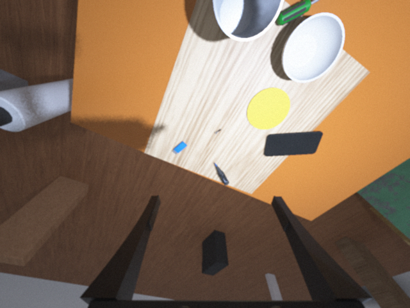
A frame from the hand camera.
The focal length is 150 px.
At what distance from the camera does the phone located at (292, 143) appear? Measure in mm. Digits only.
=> 405
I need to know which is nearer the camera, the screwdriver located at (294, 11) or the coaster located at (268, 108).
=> screwdriver
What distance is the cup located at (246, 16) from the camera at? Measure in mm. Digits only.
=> 268
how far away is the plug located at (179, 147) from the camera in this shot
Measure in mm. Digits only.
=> 411
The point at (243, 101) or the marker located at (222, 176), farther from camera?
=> marker located at (222, 176)
